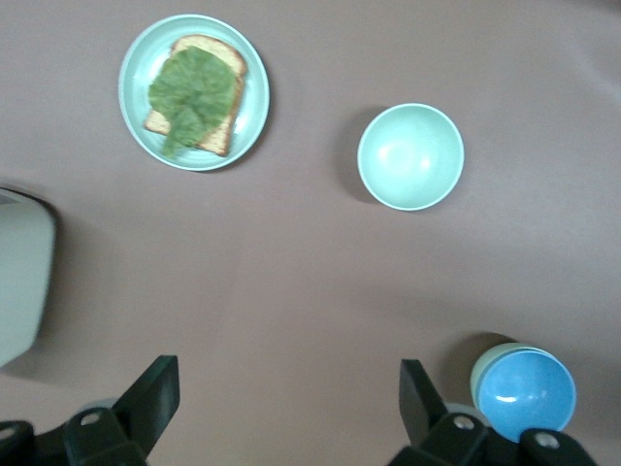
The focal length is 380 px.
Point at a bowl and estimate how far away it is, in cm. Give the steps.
Position in the image: (410, 149)
Endpoints: (410, 103), (410, 210)
Size in the image = 210 − 103 = 107 px
Real size ≈ 13.7 cm
Distance = focal length × real size ÷ size in the image = 380 × 13.7 ÷ 107 = 48.7 cm
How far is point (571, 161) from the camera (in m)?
0.53
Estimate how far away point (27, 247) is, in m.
0.49
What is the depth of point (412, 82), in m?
0.52
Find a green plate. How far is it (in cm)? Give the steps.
Position in the image: (147, 53)
Endpoints: (118, 92), (269, 92)
Size in the image = 269 − 118 = 151 px
Real size ≈ 20.1 cm
Distance = focal length × real size ÷ size in the image = 380 × 20.1 ÷ 151 = 50.6 cm
